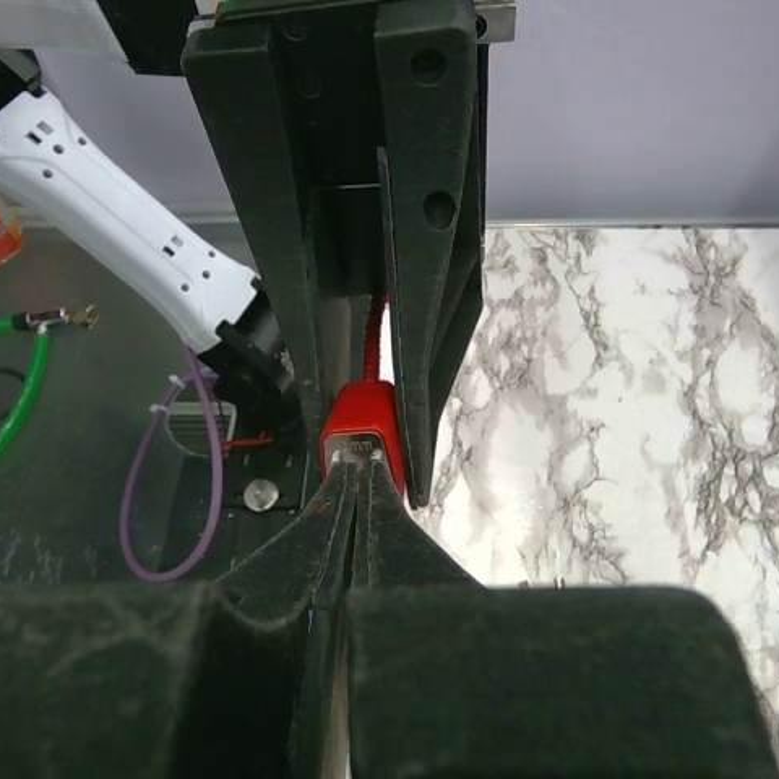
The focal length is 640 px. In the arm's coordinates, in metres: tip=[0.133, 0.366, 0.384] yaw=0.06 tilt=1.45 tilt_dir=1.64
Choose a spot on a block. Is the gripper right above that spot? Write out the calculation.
Block: at (359, 426)
Where the gripper would land: (405, 701)
Offset right in the picture ≈ -0.001 m
Offset up in the picture ≈ 0.016 m
Picture right, in the arm's axes = (cos(yaw), sin(yaw)) = (cos(0.06), sin(0.06)) = (0.998, 0.060)
Picture up, in the arm's axes = (-sin(yaw), cos(yaw)) = (-0.060, 0.998)
Move = offset right * picture right + offset up * picture up = -0.001 * (0.998, 0.060) + 0.016 * (-0.060, 0.998) = (-0.002, 0.016) m
Goal = tip + move = (0.133, 0.366) + (-0.002, 0.016) = (0.131, 0.382) m
Distance to move = sqrt((-0.002)^2 + 0.016^2) = 0.016 m
Lined up (within 0.02 m)? 0.016 < 0.02, so yes
